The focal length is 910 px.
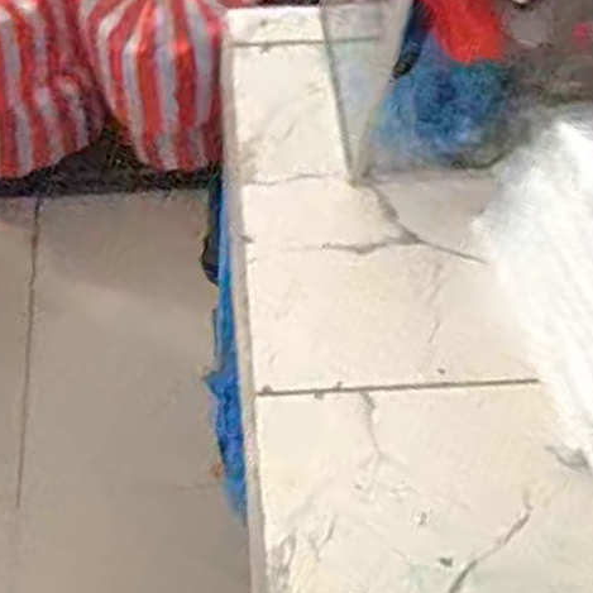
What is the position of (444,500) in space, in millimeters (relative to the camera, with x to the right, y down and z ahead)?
(122, 169, 789)

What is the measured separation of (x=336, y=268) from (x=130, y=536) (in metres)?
0.98

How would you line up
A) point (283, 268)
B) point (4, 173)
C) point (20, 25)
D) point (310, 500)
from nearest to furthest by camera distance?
point (310, 500) < point (283, 268) < point (20, 25) < point (4, 173)

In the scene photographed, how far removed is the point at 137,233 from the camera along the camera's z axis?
1728mm

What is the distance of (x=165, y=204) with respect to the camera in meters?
1.72

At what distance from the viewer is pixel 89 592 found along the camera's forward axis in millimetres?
1659

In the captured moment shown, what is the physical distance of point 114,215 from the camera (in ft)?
5.68

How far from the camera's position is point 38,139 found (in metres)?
1.59

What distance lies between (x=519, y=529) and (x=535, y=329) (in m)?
0.17

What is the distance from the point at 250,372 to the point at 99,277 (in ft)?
3.23

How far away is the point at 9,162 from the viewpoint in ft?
5.30

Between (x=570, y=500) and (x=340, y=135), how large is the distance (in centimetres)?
39.9

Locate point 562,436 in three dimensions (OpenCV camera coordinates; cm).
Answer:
(22.3, 11.7, 80.0)

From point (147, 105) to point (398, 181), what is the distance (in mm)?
681

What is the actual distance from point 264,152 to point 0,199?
3.074 feet

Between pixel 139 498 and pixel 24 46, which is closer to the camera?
pixel 24 46

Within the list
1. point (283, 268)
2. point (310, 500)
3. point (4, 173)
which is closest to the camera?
point (310, 500)

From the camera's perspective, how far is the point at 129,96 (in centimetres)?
145.1

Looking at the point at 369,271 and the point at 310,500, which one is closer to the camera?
the point at 310,500

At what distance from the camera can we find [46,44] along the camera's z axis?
4.676 feet

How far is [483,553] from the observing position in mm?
774

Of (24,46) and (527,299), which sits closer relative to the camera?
(527,299)

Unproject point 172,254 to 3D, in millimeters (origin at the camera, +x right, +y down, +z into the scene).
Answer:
(-236, -79, 1719)
